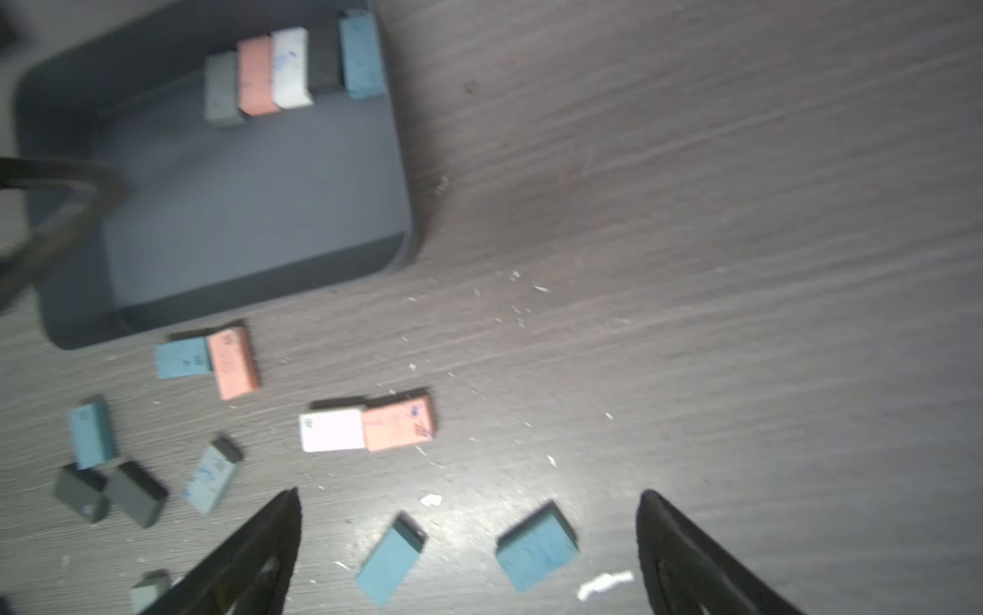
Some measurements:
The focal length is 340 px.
1. Is the grey eraser @ (x=134, y=492) most distant from the left or right edge of the photo?
right
2. A curtain drawn across the picture starting from the right side would cover which first, the blue eraser @ (x=394, y=556) or the grey eraser @ (x=134, y=492)?
the blue eraser
3. Turning the image 90 degrees clockwise, in which half would the white eraser @ (x=329, y=428) land, bottom or top?
top
